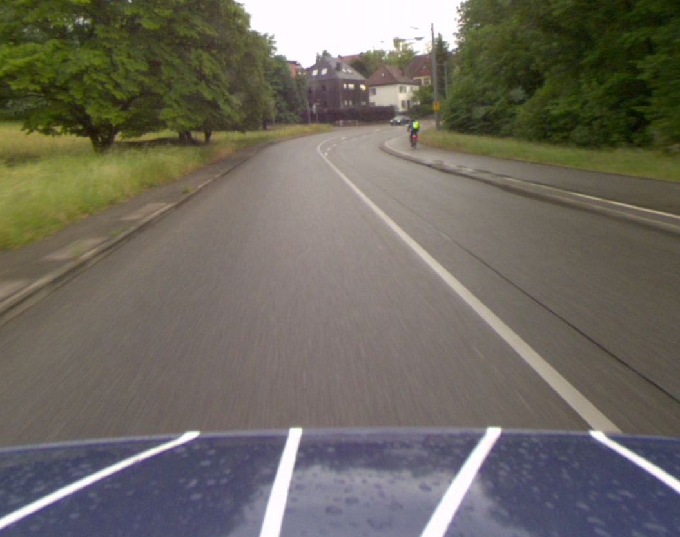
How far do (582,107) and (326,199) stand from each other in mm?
14794

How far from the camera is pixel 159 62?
2246 cm

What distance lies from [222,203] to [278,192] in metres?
2.11

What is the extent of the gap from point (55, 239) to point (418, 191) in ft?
29.5

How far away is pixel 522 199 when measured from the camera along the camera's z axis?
13726 mm

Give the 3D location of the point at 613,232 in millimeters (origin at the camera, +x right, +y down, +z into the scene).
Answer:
(4138, -609, 9398)

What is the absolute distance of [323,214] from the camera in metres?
11.4

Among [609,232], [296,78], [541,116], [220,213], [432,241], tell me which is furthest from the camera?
[296,78]

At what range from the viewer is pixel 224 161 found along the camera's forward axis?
25.9 m

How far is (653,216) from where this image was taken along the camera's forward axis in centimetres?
998

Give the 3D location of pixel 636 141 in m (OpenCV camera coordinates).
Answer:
(11.49, -5.03, 23.30)

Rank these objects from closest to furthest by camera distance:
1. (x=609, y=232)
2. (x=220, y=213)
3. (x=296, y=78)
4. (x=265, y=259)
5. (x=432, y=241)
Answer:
(x=265, y=259) < (x=432, y=241) < (x=609, y=232) < (x=220, y=213) < (x=296, y=78)

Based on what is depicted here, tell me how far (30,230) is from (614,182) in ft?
41.9

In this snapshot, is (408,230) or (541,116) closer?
(408,230)

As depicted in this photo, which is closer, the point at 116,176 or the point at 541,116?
the point at 116,176

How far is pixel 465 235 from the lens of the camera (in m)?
9.18

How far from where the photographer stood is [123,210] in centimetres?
1139

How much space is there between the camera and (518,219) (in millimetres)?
10727

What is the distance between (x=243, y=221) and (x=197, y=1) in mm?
18619

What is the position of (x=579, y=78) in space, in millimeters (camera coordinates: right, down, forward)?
(11115, -8839, 27024)

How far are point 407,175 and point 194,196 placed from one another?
843cm

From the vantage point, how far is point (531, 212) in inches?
444

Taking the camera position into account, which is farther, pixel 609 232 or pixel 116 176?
pixel 116 176
